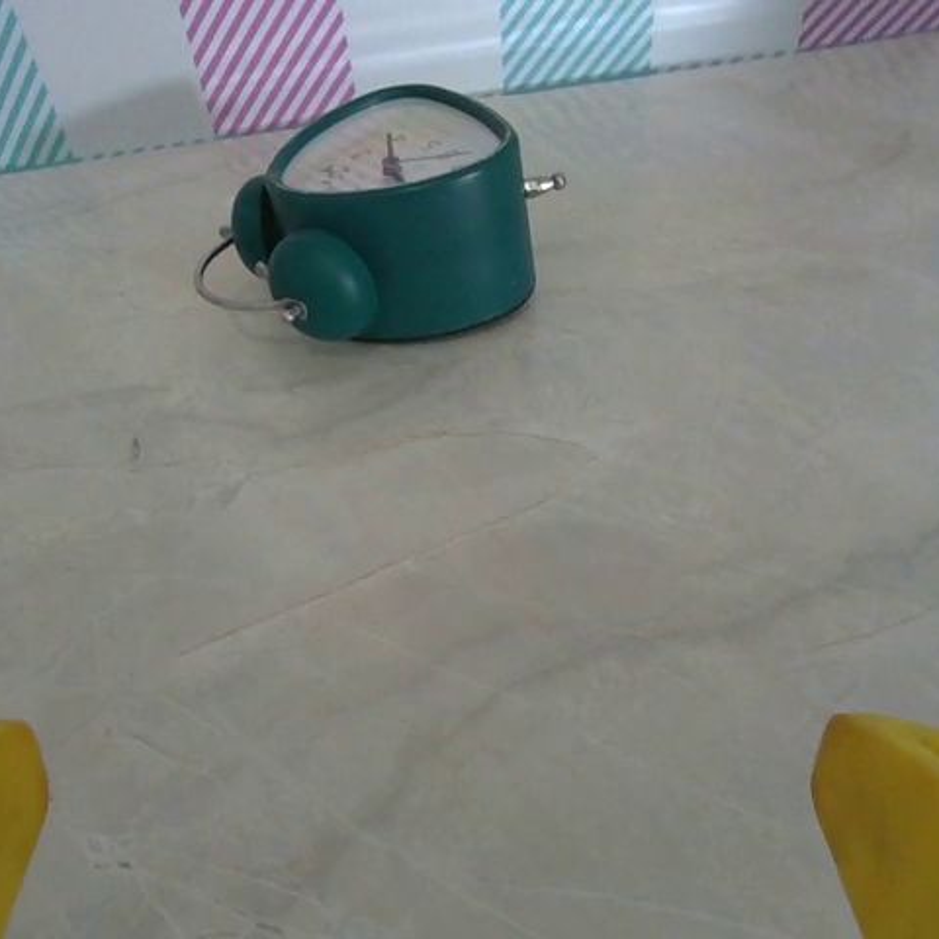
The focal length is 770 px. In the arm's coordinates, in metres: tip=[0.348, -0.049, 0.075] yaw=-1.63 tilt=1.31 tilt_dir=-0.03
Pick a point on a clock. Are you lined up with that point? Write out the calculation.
Clock: pixel (384, 225)
Where the gripper would land if it went straight down: (458, 932)
Gap right in the image ≈ -0.011 m
Gap up in the image ≈ 0.172 m
Image right, in the arm's axes = (cos(yaw), sin(yaw)) = (cos(-1.63), sin(-1.63)) = (-0.059, -0.998)
Image up, in the arm's axes = (-sin(yaw), cos(yaw)) = (0.998, -0.059)
Move = gap right × image right + gap up × image up = -0.011 × (-0.059, -0.998) + 0.172 × (0.998, -0.059) = (0.172, 0.001) m
New position = tip + move = (0.348, -0.049) + (0.172, 0.001) = (0.520, -0.048) m
Length of the move = √(0.172² + 0.001²) = 0.172 m
Lined up (within 0.02 m)? 0.172 ≥ 0.02, so no
